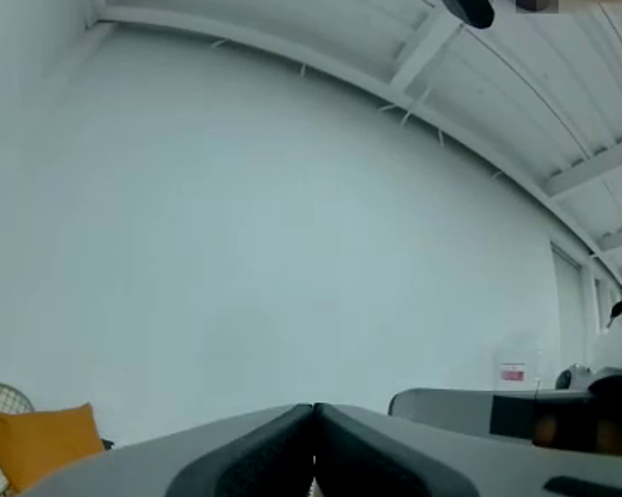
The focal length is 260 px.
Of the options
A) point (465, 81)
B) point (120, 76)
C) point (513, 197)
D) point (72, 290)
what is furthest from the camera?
point (513, 197)

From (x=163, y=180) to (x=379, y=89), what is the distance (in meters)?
1.417

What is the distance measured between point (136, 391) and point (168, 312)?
0.332 metres

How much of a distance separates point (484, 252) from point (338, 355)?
53.87 inches

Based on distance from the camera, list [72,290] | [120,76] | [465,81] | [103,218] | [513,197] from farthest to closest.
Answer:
[513,197] > [465,81] > [120,76] > [103,218] > [72,290]

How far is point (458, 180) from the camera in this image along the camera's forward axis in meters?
1.827

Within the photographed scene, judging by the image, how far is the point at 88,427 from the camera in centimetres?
54.9

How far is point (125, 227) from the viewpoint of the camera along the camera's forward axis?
96.4 centimetres

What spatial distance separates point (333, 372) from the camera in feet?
3.469

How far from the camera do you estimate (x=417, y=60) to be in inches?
53.13

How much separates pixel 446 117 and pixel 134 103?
1.968 meters

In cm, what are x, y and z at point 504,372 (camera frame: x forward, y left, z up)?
(128.0, -122.2, -74.8)

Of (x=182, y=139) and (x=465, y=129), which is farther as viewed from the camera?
(x=465, y=129)

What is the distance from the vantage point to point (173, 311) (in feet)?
3.060

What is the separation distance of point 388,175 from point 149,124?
1.351 meters

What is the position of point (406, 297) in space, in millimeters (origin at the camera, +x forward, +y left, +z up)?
(1326, -517, -256)

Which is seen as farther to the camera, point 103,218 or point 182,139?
point 182,139

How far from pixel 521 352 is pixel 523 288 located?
0.803 meters

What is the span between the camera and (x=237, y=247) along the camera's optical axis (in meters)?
1.108

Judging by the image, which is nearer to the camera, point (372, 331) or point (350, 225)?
point (372, 331)

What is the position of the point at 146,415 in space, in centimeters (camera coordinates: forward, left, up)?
(75.6, 62.6, -61.2)

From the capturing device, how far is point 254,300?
1.057 metres

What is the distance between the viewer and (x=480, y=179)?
1970mm
